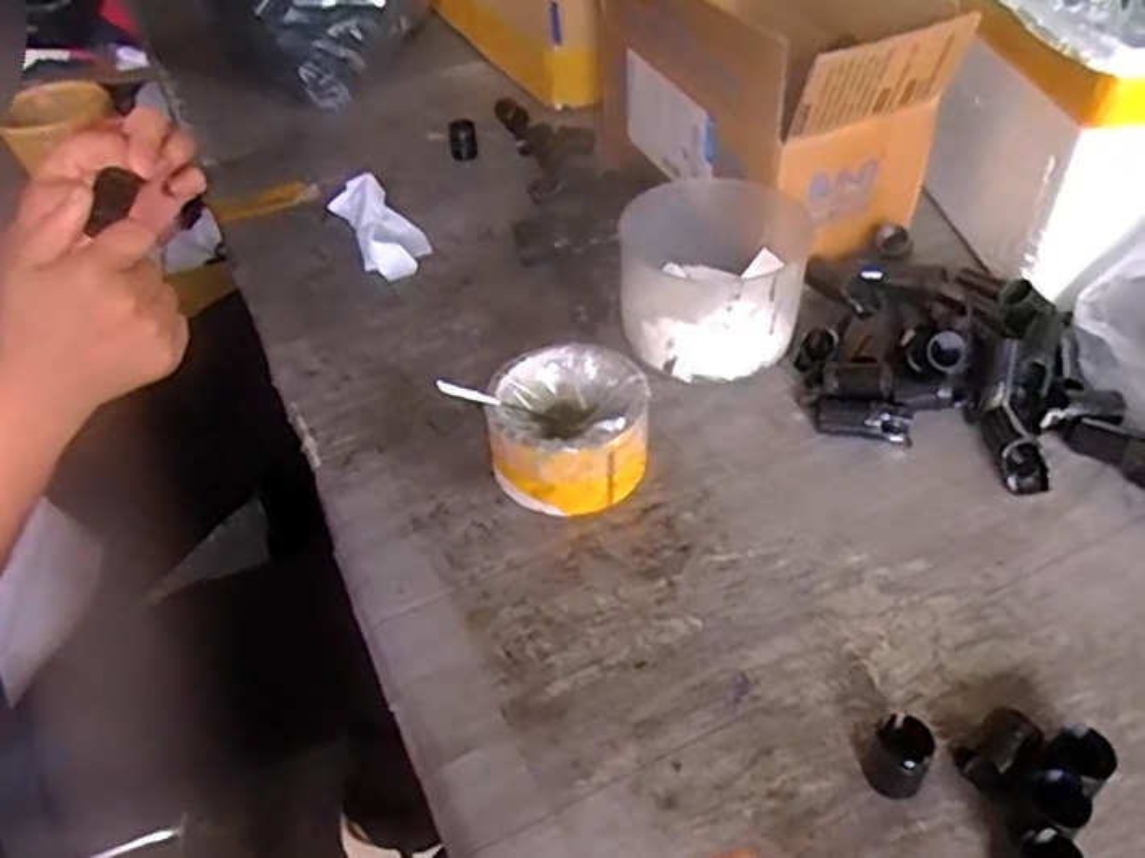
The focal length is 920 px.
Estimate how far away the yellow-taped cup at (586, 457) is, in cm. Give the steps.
Edge pixels: (567, 342), (566, 516)
Actual size: about 9.5 cm
Size in pixels = sqrt((567 - 566)^2 + (516 - 342)^2) = 174 px
Distance = focal length * actual size / size in pixels = 920 * 9.5 / 174 = 50.2 cm
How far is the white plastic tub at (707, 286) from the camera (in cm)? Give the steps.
Edge pixels: (715, 178), (715, 381)
Actual size: about 12.9 cm
Size in pixels = 381 - 178 = 203 px
Distance = focal length * actual size / size in pixels = 920 * 12.9 / 203 = 58.5 cm
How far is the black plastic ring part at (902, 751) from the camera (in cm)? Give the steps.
Edge pixels: (915, 717), (881, 794)
Actual size: about 3.4 cm
Size in pixels = sqrt((915 - 881)^2 + (794 - 717)^2) = 84 px
Distance = focal length * actual size / size in pixels = 920 * 3.4 / 84 = 37.2 cm
